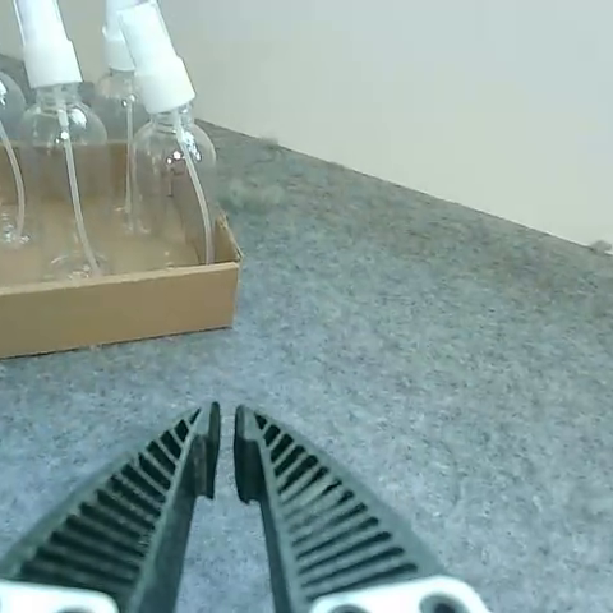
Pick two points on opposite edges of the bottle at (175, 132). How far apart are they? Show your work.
Physical size ≈ 3.1 cm
Endpoints: (135, 136), (202, 131)
Size in pixels = √((202 - 135)² + (136 - 131)²) = 67 px
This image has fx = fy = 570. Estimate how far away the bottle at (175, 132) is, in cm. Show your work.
Distance from the camera = focal length · physical size / size in pixels = 570 · 3.1 / 67 = 26.4 cm
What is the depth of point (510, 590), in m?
0.214
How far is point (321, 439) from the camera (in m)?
0.256
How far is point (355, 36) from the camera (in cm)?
41.2
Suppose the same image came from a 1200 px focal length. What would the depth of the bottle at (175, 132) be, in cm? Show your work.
Distance from the camera = focal length · physical size / size in pixels = 1200 · 3.1 / 67 = 55.5 cm
